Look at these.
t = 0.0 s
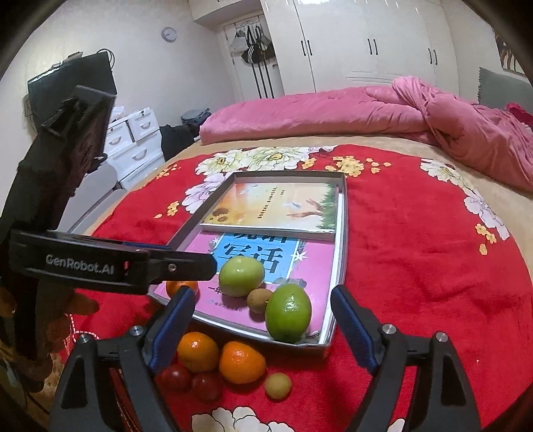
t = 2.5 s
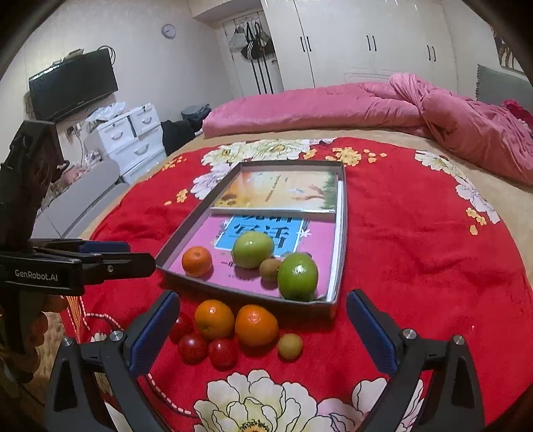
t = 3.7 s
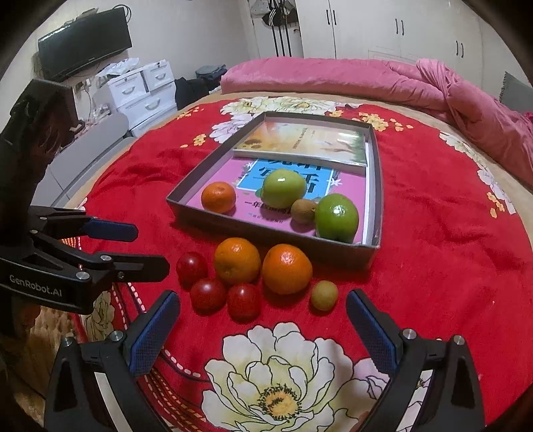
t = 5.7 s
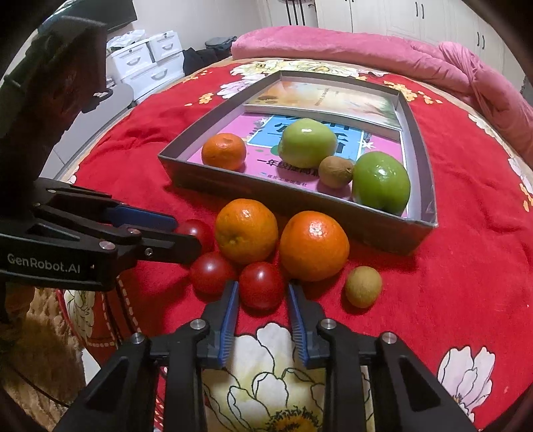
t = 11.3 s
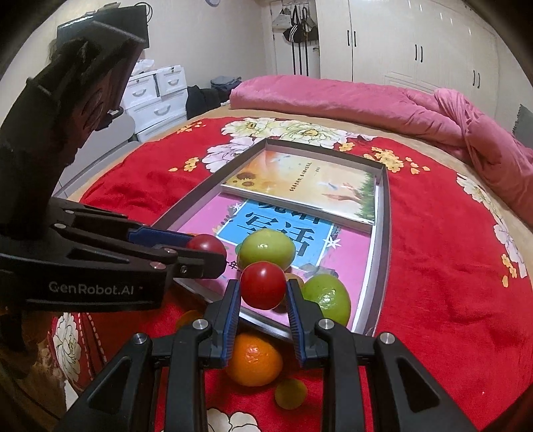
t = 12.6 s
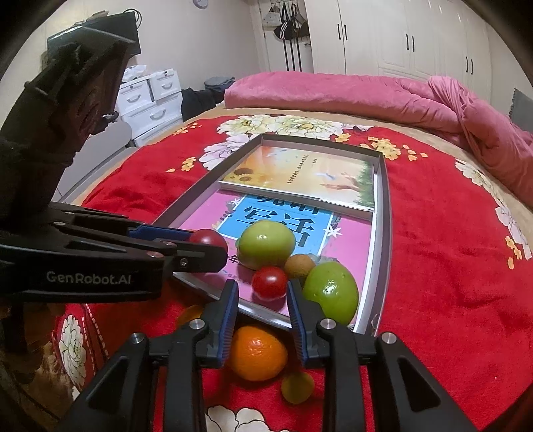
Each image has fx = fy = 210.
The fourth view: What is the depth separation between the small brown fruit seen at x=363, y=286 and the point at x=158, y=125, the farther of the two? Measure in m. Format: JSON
{"value_m": 0.176}
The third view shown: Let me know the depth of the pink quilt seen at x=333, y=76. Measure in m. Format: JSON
{"value_m": 0.536}
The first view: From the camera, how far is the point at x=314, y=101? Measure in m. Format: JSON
{"value_m": 0.676}
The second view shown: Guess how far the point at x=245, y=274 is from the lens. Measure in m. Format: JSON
{"value_m": 0.239}
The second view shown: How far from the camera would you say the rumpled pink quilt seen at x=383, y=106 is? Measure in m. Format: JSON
{"value_m": 0.536}
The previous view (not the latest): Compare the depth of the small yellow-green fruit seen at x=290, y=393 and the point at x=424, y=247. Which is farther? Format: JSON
{"value": "point at x=424, y=247"}
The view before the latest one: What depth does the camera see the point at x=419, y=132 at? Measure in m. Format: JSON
{"value_m": 0.463}
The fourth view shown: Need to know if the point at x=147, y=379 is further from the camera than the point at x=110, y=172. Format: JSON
{"value": false}
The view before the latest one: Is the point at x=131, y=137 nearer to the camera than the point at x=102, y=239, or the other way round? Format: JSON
{"value": "point at x=102, y=239"}
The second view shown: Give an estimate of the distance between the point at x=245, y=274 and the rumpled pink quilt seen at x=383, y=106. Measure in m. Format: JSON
{"value_m": 0.733}
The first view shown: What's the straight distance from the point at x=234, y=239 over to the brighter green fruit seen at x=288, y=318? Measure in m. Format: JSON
{"value_m": 0.165}
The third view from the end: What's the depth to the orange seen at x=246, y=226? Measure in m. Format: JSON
{"value_m": 0.117}
